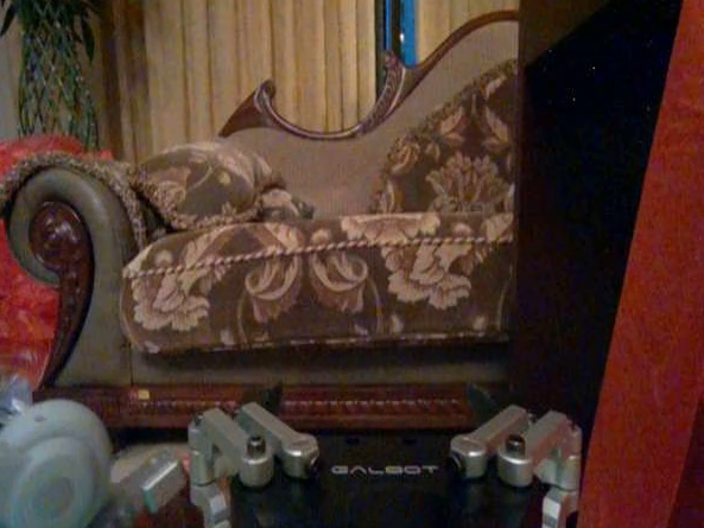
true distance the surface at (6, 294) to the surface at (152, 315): 63 centimeters.
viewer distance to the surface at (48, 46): 183 centimeters.
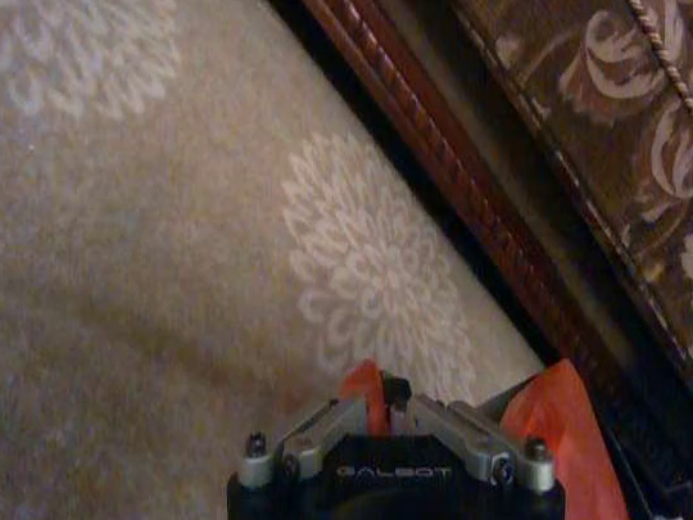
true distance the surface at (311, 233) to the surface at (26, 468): 36 centimeters.
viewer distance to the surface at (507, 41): 55 centimeters.
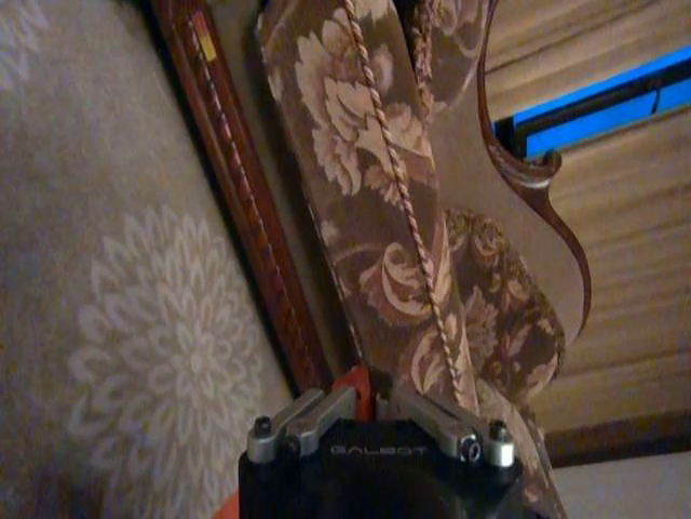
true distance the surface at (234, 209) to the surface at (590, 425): 305 centimeters.
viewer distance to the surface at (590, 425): 268 centimeters.
